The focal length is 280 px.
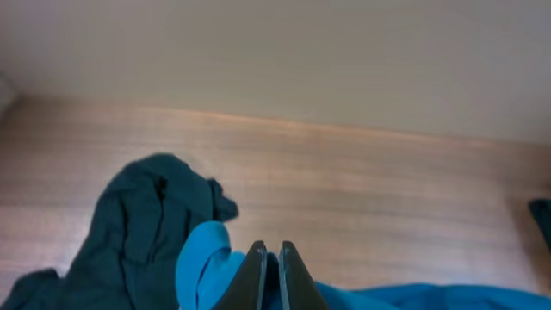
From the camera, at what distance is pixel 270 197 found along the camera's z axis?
569 mm

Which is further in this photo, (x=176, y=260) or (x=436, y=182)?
(x=436, y=182)

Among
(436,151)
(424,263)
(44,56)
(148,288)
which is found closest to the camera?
(148,288)

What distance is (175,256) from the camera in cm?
46.1

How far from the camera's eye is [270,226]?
53.4 cm

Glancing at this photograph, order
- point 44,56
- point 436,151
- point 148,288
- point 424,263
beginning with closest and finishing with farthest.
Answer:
point 148,288
point 424,263
point 44,56
point 436,151

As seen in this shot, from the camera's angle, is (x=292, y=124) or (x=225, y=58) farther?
(x=292, y=124)

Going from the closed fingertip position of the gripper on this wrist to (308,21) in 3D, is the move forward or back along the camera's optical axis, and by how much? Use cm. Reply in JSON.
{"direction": "forward", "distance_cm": 37.6}

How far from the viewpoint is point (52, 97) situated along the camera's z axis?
665 millimetres

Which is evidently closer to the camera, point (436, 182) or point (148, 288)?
point (148, 288)

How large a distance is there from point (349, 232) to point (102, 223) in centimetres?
45.8

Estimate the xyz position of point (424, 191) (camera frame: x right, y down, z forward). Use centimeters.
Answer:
(32.6, 7.9, 60.9)

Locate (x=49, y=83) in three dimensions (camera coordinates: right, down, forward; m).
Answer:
(-0.515, -0.165, 0.628)

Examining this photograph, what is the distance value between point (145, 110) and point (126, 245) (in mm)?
334

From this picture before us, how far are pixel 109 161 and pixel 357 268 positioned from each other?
0.540 metres

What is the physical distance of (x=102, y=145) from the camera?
1.980 feet

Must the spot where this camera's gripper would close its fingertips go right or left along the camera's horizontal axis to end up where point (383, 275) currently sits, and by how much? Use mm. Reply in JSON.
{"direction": "right", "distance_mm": 195}

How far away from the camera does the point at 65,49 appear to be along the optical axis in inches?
21.59

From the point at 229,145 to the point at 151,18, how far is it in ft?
0.937

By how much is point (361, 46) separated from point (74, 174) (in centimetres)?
61.3

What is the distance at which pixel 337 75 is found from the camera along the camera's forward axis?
56.6cm

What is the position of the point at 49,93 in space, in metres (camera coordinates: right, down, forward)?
(-0.537, -0.148, 0.656)

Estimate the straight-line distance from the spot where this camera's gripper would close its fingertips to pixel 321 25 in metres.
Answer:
0.465

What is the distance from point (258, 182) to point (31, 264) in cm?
41.1

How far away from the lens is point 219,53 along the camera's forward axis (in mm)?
537

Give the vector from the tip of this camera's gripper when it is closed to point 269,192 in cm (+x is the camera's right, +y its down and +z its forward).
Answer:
(-1.2, 4.2, 48.0)

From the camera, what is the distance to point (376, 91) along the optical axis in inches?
23.50
